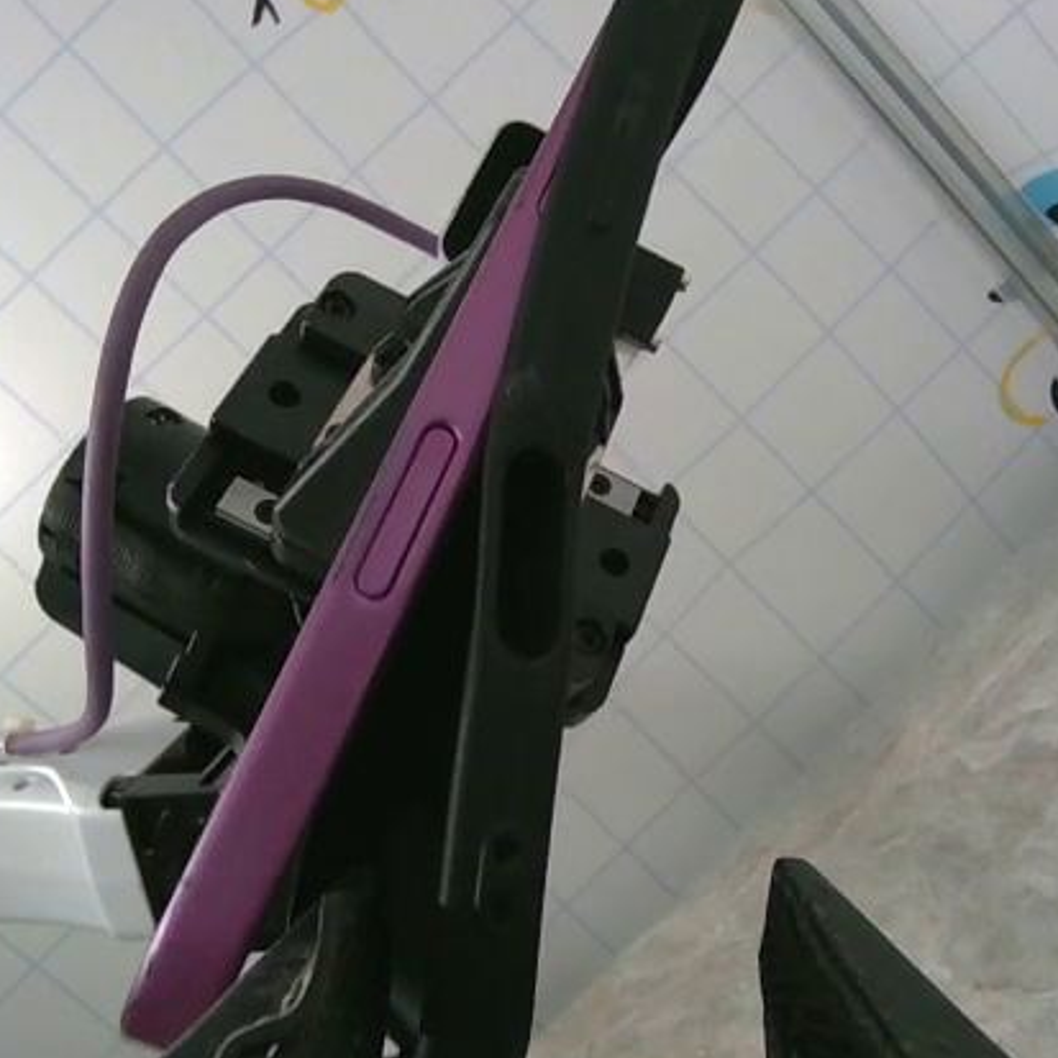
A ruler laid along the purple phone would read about 8cm.
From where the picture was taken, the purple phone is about 9cm away.
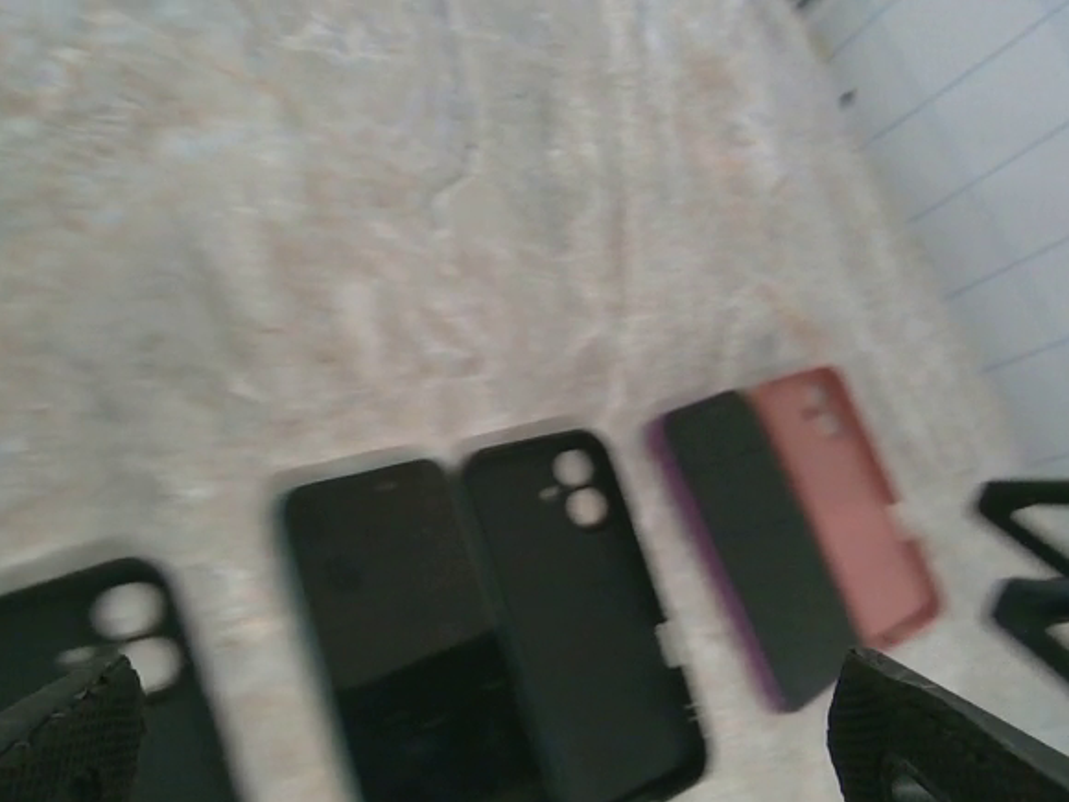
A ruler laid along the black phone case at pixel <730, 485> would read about 14cm.
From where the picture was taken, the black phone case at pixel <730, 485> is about 34cm away.
